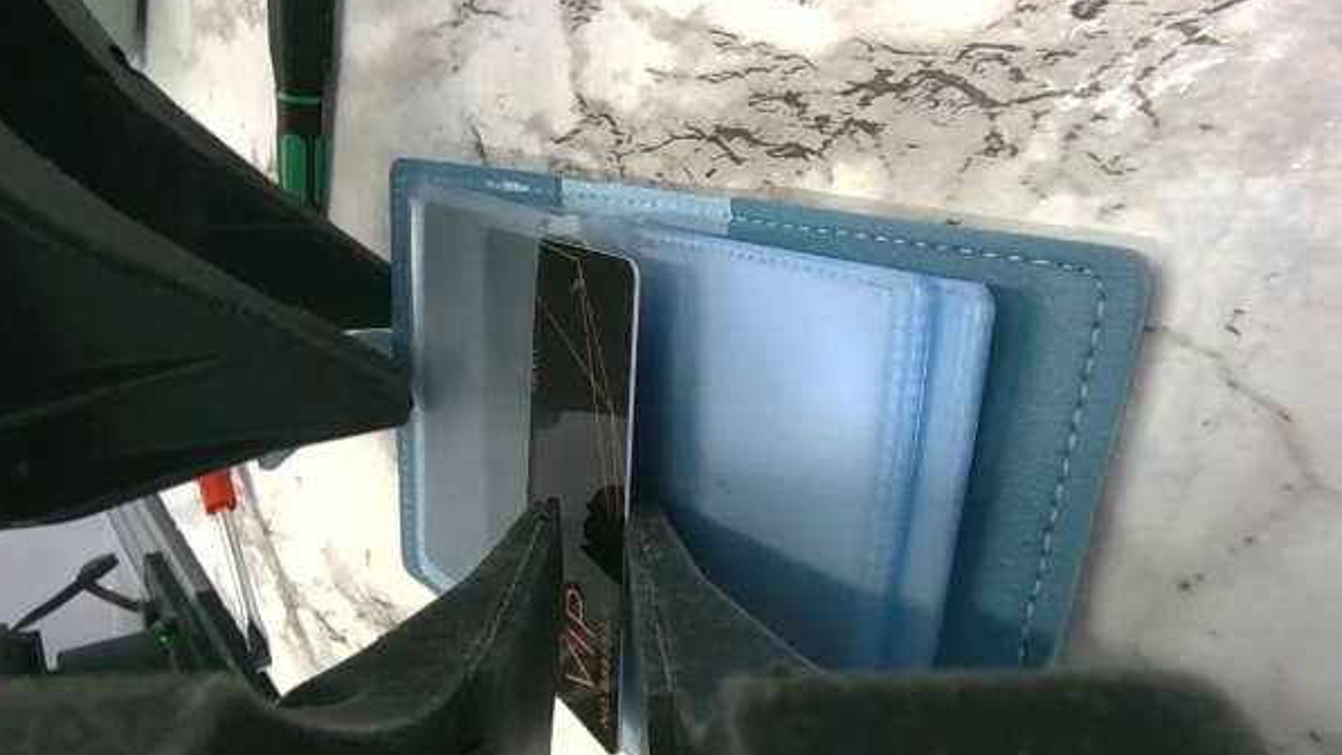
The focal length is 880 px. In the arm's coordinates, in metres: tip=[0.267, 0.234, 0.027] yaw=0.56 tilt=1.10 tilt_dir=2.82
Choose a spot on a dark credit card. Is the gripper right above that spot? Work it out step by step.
Dark credit card: pixel (585, 313)
Where the gripper would land: (595, 526)
Offset right in the image ≈ 0.003 m
Offset up in the image ≈ 0.036 m
Image right, in the arm's axes = (cos(yaw), sin(yaw)) = (cos(0.56), sin(0.56)) = (0.847, 0.531)
Image up, in the arm's axes = (-sin(yaw), cos(yaw)) = (-0.531, 0.847)
Move = offset right × image right + offset up × image up = 0.003 × (0.847, 0.531) + 0.036 × (-0.531, 0.847) = (-0.017, 0.032) m
Target = tip + move = (0.267, 0.234) + (-0.017, 0.032) = (0.250, 0.266) m
Length of the move = √((-0.017)² + 0.032²) = 0.036 m
Lined up (within 0.02 m)? 0.036 ≥ 0.02, so no
